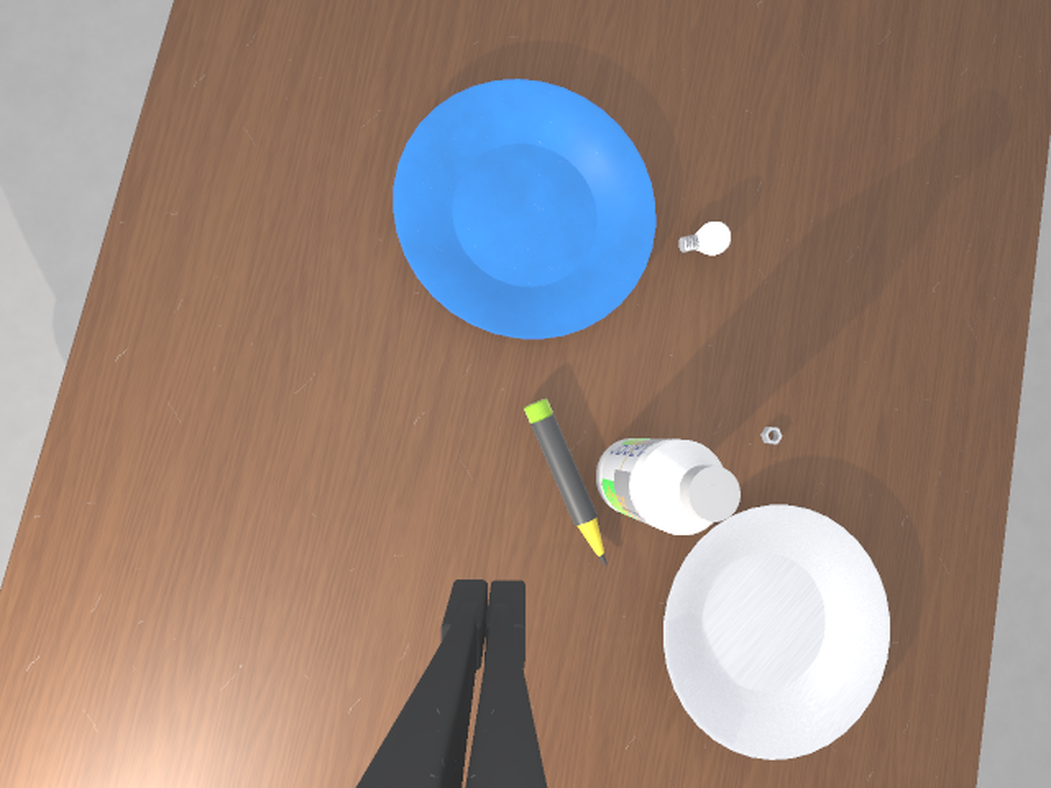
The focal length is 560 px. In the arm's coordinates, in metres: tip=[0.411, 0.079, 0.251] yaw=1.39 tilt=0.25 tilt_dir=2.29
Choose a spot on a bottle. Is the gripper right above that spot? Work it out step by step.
Bottle: at (667, 483)
Spot straight below the gripper: (457, 501)
Error right in the image ≈ 0.116 m
Error up in the image ≈ 0.022 m
Image right, in the arm's axes = (cos(yaw), sin(yaw)) = (cos(1.39), sin(1.39)) = (0.180, 0.984)
Image up, in the arm's axes = (-sin(yaw), cos(yaw)) = (-0.984, 0.180)
Move = error right × image right + error up × image up = 0.116 × (0.180, 0.984) + 0.022 × (-0.984, 0.180) = (-0.001, 0.118) m
Goal = tip + move = (0.411, 0.079) + (-0.001, 0.118) = (0.410, 0.197) m
Distance to move = √((-0.001)² + 0.118²) = 0.118 m
Lined up (within 0.02 m)? 0.118 ≥ 0.02, so no
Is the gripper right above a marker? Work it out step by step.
Marker: at (565, 473)
Spot straight below the gripper: (457, 501)
Error right in the image ≈ 0.076 m
Error up in the image ≈ 0.022 m
Image right, in the arm's axes = (cos(yaw), sin(yaw)) = (cos(1.39), sin(1.39)) = (0.180, 0.984)
Image up, in the arm's axes = (-sin(yaw), cos(yaw)) = (-0.984, 0.180)
Move = error right × image right + error up × image up = 0.076 × (0.180, 0.984) + 0.022 × (-0.984, 0.180) = (-0.008, 0.079) m
Goal = tip + move = (0.411, 0.079) + (-0.008, 0.079) = (0.403, 0.158) m
Distance to move = √((-0.008)² + 0.079²) = 0.079 m
Lined up (within 0.02 m)? 0.079 ≥ 0.02, so no
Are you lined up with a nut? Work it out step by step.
Nut: at (775, 435)
Spot straight below the gripper: (457, 501)
Error right in the image ≈ 0.253 m
Error up in the image ≈ 0.050 m
Image right, in the arm's axes = (cos(yaw), sin(yaw)) = (cos(1.39), sin(1.39)) = (0.180, 0.984)
Image up, in the arm's axes = (-sin(yaw), cos(yaw)) = (-0.984, 0.180)
Move = error right × image right + error up × image up = 0.253 × (0.180, 0.984) + 0.050 × (-0.984, 0.180) = (-0.004, 0.258) m
Goal = tip + move = (0.411, 0.079) + (-0.004, 0.258) = (0.407, 0.337) m
Distance to move = √((-0.004)² + 0.258²) = 0.258 m
Lined up (within 0.02 m)? 0.258 ≥ 0.02, so no
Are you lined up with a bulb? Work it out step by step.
Bulb: at (706, 238)
Spot straight below the gripper: (457, 501)
Error right in the image ≈ 0.187 m
Error up in the image ≈ 0.201 m
Image right, in the arm's axes = (cos(yaw), sin(yaw)) = (cos(1.39), sin(1.39)) = (0.180, 0.984)
Image up, in the arm's axes = (-sin(yaw), cos(yaw)) = (-0.984, 0.180)
Move = error right × image right + error up × image up = 0.187 × (0.180, 0.984) + 0.201 × (-0.984, 0.180) = (-0.164, 0.220) m
Goal = tip + move = (0.411, 0.079) + (-0.164, 0.220) = (0.247, 0.299) m
Distance to move = √((-0.164)² + 0.220²) = 0.274 m
Lined up (within 0.02 m)? 0.274 ≥ 0.02, so no
